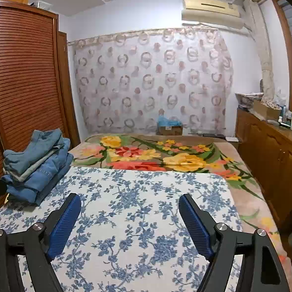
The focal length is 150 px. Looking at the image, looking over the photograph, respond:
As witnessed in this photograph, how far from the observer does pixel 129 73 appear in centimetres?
187.1

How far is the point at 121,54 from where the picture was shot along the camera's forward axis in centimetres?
177.7

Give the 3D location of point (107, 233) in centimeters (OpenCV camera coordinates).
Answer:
(-8.4, 19.9, 30.1)

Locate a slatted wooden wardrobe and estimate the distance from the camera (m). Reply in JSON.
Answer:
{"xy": [7, 85], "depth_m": 0.594}

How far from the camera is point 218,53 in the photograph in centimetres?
159.1

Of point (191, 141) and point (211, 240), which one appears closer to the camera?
point (211, 240)

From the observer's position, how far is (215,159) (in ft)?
3.514

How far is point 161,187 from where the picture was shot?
0.450m

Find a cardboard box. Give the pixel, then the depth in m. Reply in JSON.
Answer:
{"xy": [169, 129], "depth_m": 1.848}

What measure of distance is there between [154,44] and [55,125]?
154.5 cm

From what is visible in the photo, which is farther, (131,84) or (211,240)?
(131,84)

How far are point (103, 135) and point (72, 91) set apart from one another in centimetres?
107.1

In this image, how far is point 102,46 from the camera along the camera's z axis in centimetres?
174.5

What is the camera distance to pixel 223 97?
1.810m

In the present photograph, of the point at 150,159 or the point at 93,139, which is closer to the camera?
the point at 150,159

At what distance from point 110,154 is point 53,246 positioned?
3.809ft

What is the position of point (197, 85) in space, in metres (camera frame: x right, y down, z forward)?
(0.682, -0.785, 1.818)

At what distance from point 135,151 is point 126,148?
9.8 centimetres

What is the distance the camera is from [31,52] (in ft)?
2.363
